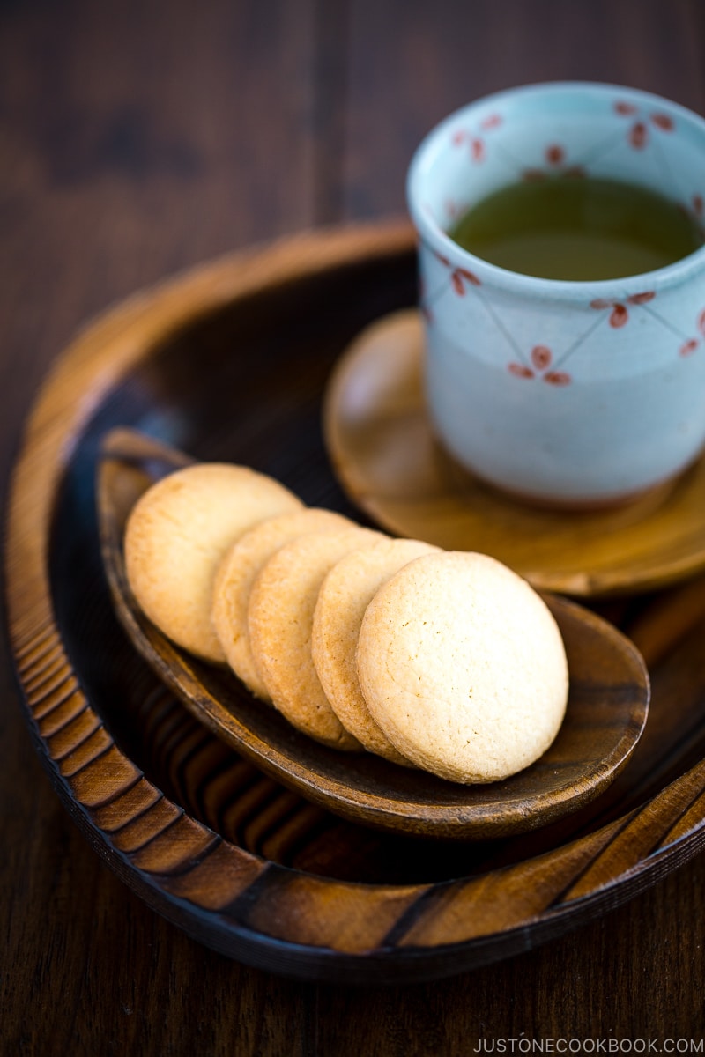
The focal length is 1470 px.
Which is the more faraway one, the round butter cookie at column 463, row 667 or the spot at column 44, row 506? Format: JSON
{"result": "spot at column 44, row 506"}
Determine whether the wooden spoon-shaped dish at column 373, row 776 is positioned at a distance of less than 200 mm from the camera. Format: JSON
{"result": false}
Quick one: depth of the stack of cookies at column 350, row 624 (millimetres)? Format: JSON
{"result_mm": 334}
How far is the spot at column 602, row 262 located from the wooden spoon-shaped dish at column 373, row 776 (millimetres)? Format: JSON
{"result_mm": 155}
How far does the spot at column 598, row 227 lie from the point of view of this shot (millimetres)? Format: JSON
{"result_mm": 410}
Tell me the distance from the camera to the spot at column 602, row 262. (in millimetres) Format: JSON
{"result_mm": 397}
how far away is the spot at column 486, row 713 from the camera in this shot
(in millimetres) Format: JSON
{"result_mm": 326}
